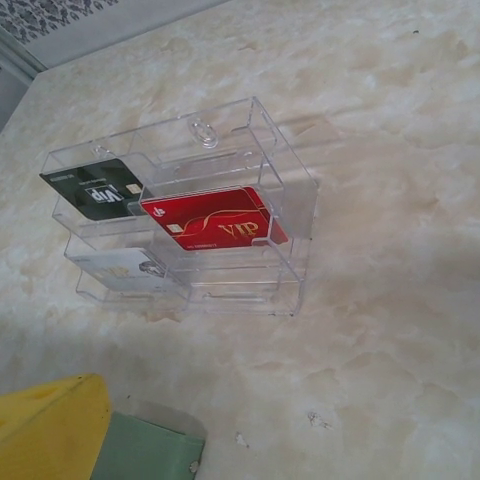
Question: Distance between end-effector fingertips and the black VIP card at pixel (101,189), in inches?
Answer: 10.4

